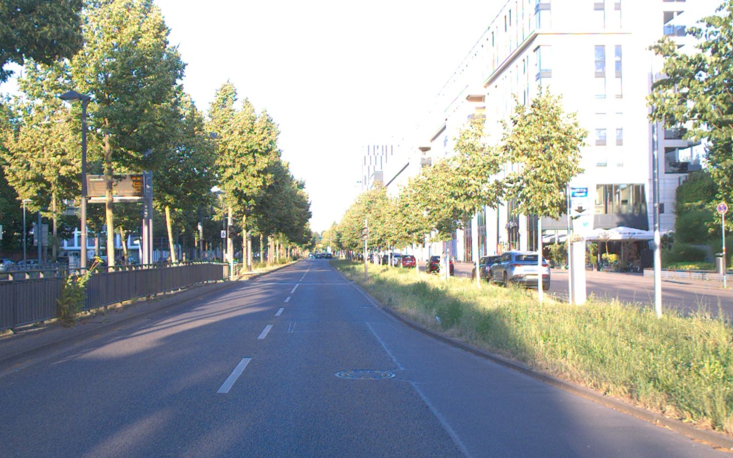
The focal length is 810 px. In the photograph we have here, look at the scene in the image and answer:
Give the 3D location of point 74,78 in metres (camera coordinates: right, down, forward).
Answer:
(-7.79, -3.82, 21.36)

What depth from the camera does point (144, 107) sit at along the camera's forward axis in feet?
67.2

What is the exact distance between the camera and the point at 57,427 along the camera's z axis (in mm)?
6973

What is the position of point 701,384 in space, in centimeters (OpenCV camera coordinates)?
(311, 138, 761)

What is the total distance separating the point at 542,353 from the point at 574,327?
11.4 feet

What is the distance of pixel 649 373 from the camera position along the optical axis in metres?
9.14

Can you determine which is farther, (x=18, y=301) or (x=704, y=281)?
(x=704, y=281)

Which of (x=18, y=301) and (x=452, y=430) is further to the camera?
(x=18, y=301)

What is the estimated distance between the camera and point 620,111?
71.2 metres

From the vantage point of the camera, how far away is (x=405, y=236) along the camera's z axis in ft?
168

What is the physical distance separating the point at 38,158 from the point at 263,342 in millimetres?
39813

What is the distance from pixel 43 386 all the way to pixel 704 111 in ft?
32.8

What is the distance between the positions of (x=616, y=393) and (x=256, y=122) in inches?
1658

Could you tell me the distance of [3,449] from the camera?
6170mm

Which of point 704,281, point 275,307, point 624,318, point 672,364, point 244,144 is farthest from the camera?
point 244,144

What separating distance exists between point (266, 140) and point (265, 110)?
9.52 ft

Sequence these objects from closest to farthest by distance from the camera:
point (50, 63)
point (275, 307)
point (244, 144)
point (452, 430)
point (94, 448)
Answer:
point (94, 448), point (452, 430), point (50, 63), point (275, 307), point (244, 144)

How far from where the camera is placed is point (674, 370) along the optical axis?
8.58m

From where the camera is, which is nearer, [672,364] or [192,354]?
[672,364]

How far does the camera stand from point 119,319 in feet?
55.1

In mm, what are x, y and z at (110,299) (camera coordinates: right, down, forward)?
(-5954, 1568, 18568)

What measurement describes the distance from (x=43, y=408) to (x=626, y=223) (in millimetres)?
68946

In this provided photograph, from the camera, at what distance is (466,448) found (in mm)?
6363
